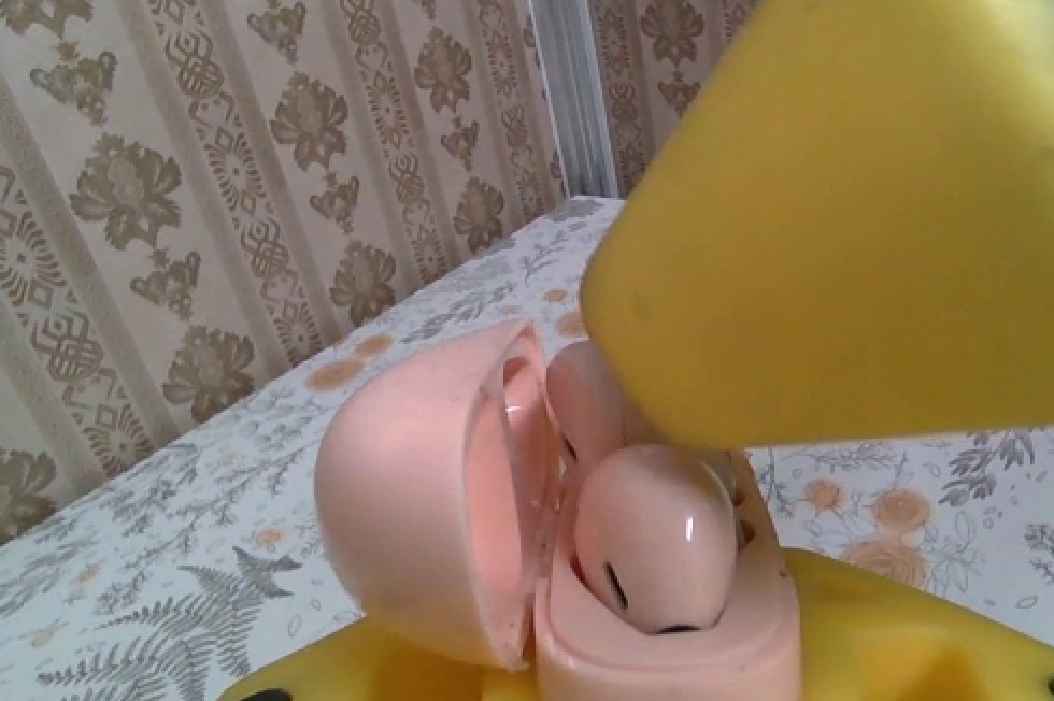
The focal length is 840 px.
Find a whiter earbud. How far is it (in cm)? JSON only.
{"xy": [657, 519], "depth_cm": 6.1}
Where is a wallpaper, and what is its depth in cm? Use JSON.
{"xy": [250, 95], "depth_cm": 58.4}
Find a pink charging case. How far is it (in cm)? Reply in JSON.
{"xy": [446, 471], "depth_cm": 5.6}
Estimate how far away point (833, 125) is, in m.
0.04
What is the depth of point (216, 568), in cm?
43.7
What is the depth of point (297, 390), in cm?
58.9
